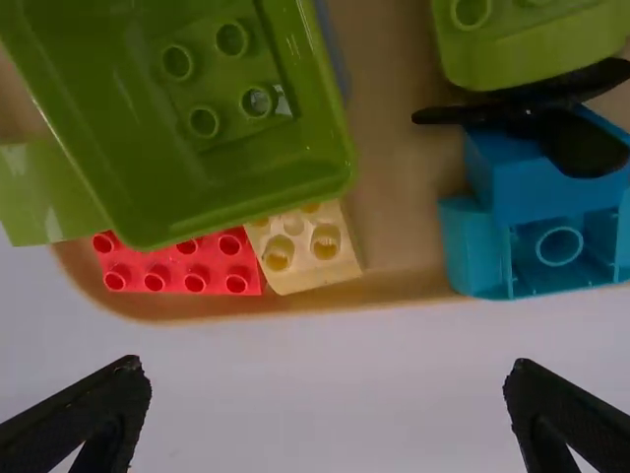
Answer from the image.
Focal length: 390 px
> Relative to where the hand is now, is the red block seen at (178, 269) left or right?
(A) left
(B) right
(A)
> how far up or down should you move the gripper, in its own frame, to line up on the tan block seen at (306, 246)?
1.4 cm up
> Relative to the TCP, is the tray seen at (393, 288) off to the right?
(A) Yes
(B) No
(A)
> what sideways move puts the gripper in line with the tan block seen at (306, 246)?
0.6 cm to the left
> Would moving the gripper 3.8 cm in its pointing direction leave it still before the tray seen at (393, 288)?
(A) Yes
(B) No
(A)
